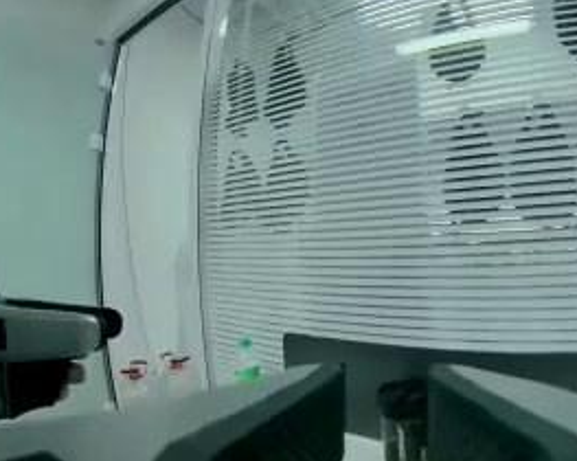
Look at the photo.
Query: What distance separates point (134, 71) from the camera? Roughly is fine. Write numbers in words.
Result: Six feet
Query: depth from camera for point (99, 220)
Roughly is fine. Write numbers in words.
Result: Six feet
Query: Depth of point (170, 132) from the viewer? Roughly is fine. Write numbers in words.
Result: Seven feet
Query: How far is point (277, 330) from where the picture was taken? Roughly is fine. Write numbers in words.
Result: Three feet
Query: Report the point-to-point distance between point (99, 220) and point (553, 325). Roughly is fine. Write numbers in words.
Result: Six feet
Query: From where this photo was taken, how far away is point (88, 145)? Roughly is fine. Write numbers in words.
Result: Five feet
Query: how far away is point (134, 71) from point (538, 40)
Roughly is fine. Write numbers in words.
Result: Seven feet
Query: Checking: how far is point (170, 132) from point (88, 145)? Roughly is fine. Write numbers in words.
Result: Two feet
